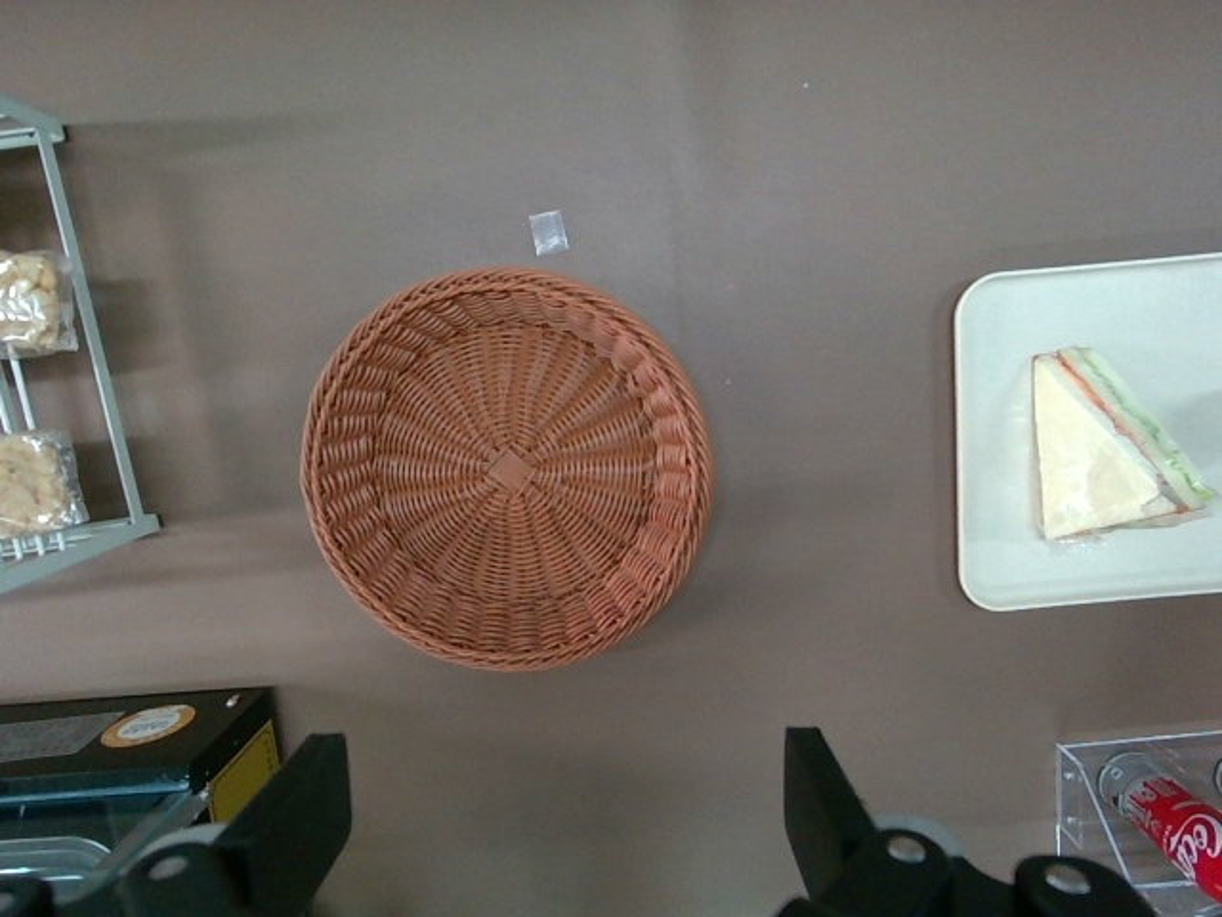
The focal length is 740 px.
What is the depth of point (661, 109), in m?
0.544
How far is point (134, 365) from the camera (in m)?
0.578
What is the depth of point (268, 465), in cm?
58.9
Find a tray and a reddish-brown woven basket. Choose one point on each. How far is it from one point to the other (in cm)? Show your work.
Tray: pixel (1148, 314), depth: about 55.9 cm
Reddish-brown woven basket: pixel (506, 467), depth: about 57.4 cm
Difference across the image: about 50.3 cm
Depth difference = 57.4 - 55.9 = 1.5 cm
Distance = sqrt(difference across the image^2 + depth difference^2) = sqrt(50.3^2 + 1.5^2) = 50.3 cm
